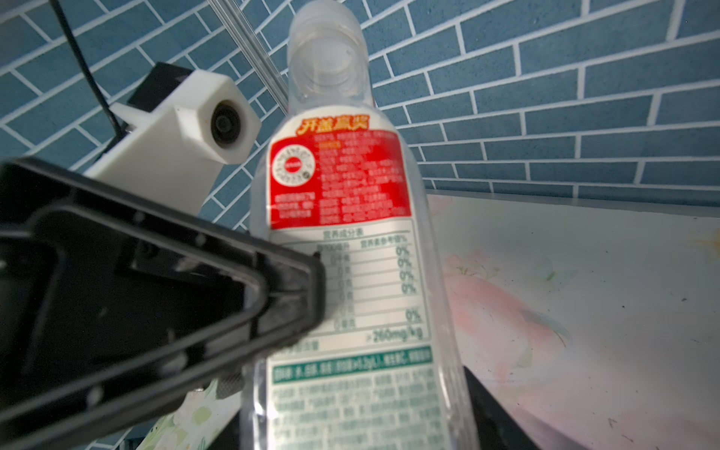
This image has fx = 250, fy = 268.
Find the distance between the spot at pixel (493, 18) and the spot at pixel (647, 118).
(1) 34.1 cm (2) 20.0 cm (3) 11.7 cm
(2) 20.0 cm
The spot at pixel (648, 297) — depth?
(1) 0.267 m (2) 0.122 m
(1) 0.267 m
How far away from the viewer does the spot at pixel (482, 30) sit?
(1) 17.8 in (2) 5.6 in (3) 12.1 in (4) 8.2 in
(3) 12.1 in
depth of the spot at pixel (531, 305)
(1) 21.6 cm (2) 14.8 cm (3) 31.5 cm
(3) 31.5 cm
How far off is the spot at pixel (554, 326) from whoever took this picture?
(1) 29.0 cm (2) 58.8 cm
(1) 29.0 cm
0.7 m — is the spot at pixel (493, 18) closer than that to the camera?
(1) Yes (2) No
(1) Yes
